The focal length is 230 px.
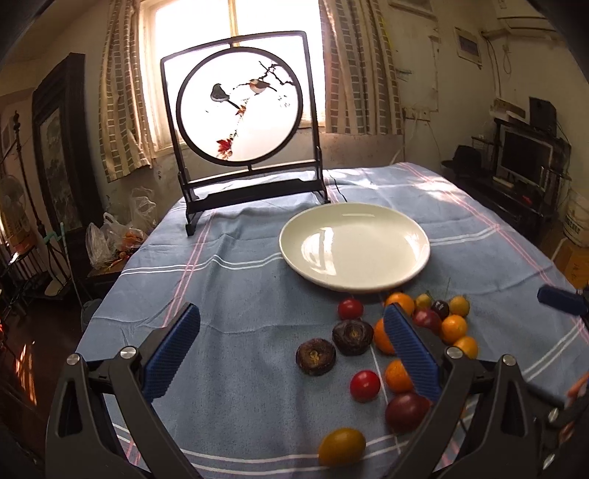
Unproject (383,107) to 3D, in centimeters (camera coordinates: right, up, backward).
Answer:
(45.6, 67.1, -91.4)

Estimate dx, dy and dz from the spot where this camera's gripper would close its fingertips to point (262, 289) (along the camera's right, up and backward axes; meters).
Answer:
(-0.042, -0.035, -0.196)

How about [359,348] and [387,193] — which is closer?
[359,348]

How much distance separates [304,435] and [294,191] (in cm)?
51.7

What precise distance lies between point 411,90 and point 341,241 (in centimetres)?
123.1

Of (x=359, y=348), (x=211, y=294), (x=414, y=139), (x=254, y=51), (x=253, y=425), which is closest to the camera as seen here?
(x=253, y=425)

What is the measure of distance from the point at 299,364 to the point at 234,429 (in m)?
0.099

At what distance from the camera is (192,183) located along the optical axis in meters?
0.521

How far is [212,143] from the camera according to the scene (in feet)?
1.556

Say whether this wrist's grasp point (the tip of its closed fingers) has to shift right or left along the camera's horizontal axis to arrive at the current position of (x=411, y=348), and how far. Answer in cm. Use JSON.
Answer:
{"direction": "right", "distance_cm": 5.0}

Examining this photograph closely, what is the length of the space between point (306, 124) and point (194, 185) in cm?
81.8

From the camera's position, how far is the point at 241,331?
265 mm

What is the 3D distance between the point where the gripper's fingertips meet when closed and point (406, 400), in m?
0.141

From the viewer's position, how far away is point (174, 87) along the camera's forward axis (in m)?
0.387

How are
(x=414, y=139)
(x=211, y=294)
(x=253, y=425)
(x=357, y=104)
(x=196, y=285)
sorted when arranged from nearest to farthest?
(x=253, y=425)
(x=211, y=294)
(x=196, y=285)
(x=357, y=104)
(x=414, y=139)

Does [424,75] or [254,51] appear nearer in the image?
[254,51]

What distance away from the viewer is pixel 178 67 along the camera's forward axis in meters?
0.366

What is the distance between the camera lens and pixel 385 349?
0.207m

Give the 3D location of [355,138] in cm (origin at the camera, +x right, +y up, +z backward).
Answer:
(36.0, 58.6, -114.9)

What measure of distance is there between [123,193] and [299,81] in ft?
4.403

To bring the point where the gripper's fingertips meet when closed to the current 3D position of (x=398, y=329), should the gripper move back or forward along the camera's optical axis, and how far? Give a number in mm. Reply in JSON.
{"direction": "back", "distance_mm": 41}

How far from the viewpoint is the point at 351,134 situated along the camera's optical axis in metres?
0.973

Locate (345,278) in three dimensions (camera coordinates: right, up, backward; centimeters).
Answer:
(7.9, -5.3, -32.2)

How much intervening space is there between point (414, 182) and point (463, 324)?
557 mm

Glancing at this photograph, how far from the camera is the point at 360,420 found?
15.5cm

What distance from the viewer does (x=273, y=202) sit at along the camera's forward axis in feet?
2.002

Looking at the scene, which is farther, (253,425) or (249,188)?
(249,188)
